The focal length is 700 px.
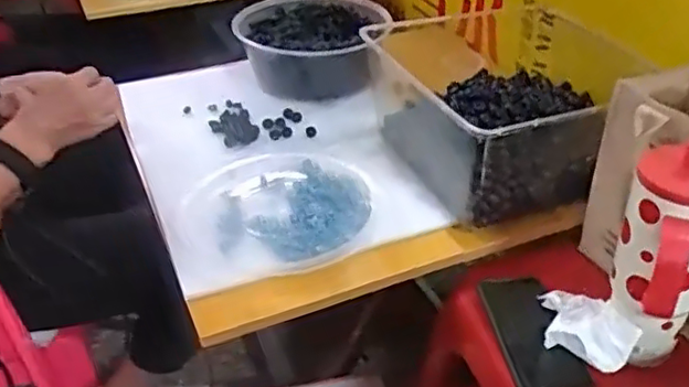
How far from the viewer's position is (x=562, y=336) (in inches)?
26.74

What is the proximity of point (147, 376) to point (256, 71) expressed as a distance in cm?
49.7

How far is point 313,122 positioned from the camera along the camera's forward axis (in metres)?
1.006

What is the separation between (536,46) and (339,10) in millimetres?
313

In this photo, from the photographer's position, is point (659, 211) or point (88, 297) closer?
point (659, 211)

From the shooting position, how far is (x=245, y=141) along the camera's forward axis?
0.967 m

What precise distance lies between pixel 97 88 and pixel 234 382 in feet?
2.023

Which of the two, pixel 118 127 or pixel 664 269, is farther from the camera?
pixel 118 127

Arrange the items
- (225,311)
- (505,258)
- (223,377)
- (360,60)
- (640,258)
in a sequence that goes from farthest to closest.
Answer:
(223,377)
(360,60)
(505,258)
(225,311)
(640,258)

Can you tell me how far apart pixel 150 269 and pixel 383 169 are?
31.9cm

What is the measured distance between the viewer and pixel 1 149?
81.2 cm

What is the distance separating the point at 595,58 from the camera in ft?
3.362

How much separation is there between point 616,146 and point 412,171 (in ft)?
0.856

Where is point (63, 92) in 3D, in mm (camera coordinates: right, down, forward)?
(-333, -120, 878)

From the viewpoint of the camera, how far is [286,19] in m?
1.102

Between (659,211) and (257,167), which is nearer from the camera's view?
(659,211)

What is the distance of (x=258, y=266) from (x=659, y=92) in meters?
0.472

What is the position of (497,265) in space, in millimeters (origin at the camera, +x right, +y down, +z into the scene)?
(186, 87, 840)

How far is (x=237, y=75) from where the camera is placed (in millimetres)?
1076

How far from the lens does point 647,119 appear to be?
68.2 cm

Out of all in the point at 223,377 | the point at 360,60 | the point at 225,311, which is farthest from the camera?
the point at 223,377

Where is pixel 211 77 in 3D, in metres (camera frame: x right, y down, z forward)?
(-0.197, -0.172, 1.084)

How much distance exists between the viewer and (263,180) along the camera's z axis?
2.819 ft
